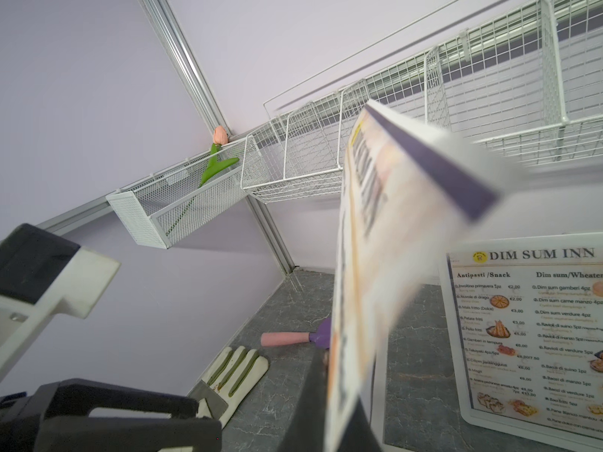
Does the gap between the lens and the surface at x=509, y=293 exceed 50 centimeters? True or false?
=> False
camera-to-surface at x=358, y=40 minus camera-to-surface at x=584, y=340?
=> 18.7 centimeters
Please report the distance between the lens and the surface at x=568, y=376.
=> 22.9 centimeters
